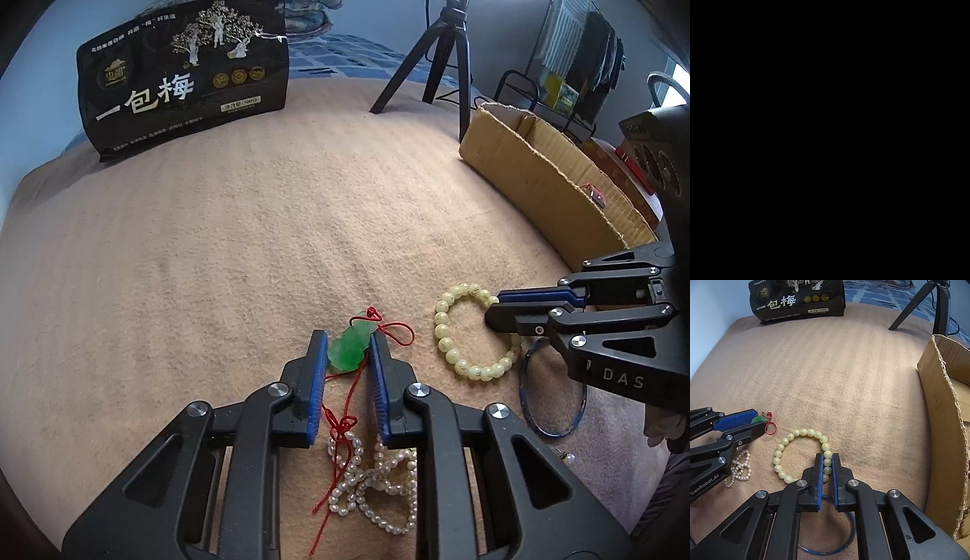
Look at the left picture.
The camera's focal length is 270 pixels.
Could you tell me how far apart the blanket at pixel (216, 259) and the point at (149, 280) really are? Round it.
The distance is about 5 cm.
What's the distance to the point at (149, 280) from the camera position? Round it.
Approximately 13 cm.
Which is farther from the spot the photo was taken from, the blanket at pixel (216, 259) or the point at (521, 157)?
The point at (521, 157) is the more distant one.
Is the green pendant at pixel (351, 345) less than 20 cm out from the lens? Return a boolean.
True
